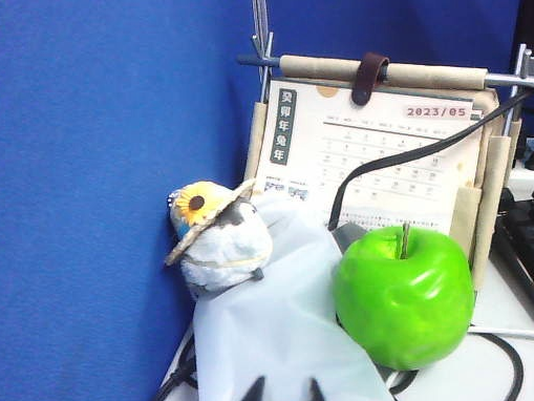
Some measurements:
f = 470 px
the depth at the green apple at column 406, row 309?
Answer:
24.5 centimetres
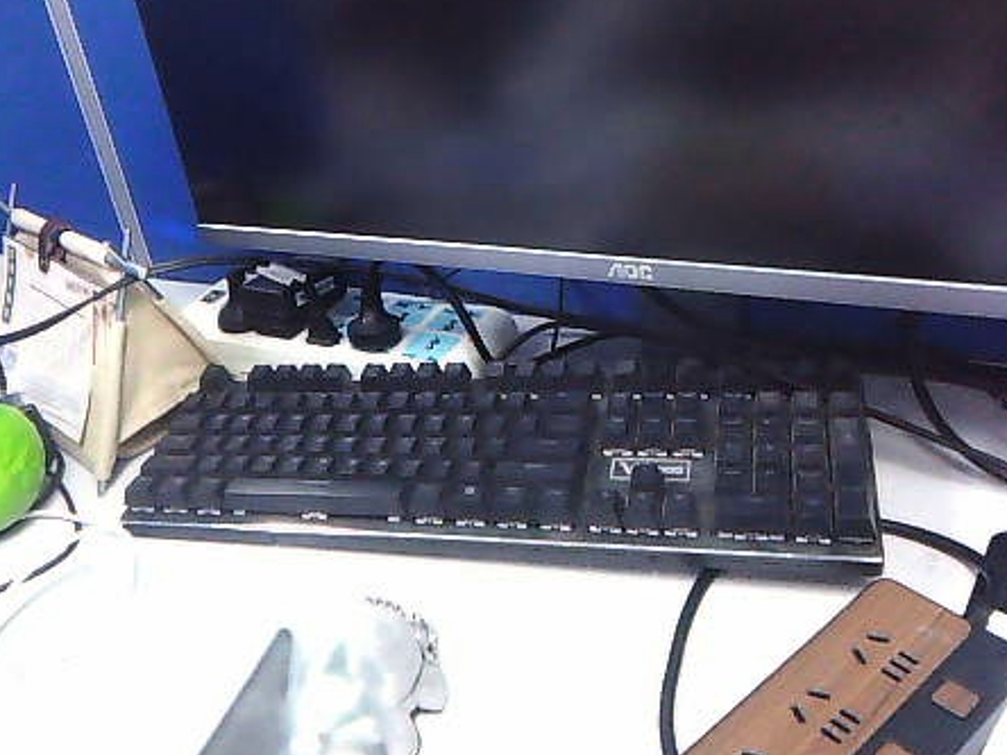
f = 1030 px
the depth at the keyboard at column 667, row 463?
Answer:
56.3 centimetres
